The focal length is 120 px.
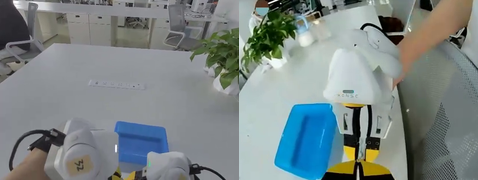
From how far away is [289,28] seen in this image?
0.521 m

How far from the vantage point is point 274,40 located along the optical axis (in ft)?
1.535

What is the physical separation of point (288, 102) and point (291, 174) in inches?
9.90

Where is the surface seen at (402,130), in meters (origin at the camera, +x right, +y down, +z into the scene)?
(0.096, 0.087, 0.240)

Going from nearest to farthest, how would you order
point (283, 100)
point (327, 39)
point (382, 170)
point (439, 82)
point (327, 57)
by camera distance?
1. point (382, 170)
2. point (439, 82)
3. point (283, 100)
4. point (327, 57)
5. point (327, 39)

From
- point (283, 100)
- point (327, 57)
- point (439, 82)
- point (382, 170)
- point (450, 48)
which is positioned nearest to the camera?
point (382, 170)

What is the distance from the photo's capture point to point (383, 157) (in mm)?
212

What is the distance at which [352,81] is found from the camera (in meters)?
0.101

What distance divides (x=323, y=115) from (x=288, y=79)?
320 mm

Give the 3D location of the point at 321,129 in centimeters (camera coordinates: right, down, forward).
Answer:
(-9.4, 9.8, 28.4)

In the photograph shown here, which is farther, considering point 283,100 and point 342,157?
point 283,100

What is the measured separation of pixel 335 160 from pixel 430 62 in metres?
0.304

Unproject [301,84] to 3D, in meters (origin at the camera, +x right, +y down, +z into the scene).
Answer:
(-0.219, -0.025, 0.434)

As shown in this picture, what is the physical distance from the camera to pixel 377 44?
0.298 feet

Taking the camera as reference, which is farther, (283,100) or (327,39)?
(327,39)

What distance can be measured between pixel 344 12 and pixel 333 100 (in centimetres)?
142.2

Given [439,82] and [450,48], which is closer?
[450,48]

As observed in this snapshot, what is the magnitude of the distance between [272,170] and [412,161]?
0.373m

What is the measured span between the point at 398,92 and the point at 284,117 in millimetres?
371

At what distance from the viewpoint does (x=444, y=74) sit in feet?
0.646

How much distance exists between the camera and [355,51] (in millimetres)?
100

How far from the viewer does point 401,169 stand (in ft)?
0.611

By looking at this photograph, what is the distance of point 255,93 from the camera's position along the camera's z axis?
1.706ft
